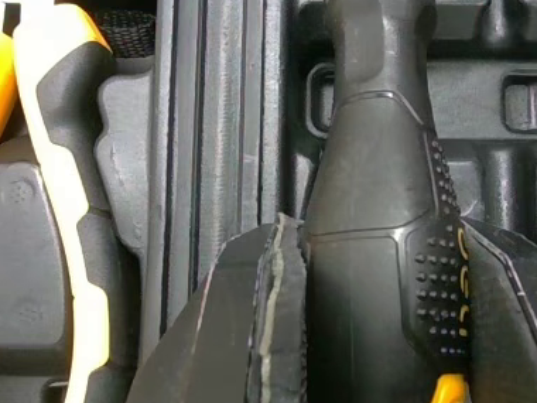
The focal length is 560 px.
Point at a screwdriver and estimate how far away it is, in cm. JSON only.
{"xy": [387, 255], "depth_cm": 7.8}
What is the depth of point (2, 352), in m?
0.112
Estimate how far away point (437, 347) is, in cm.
7.7
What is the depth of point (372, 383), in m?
0.076
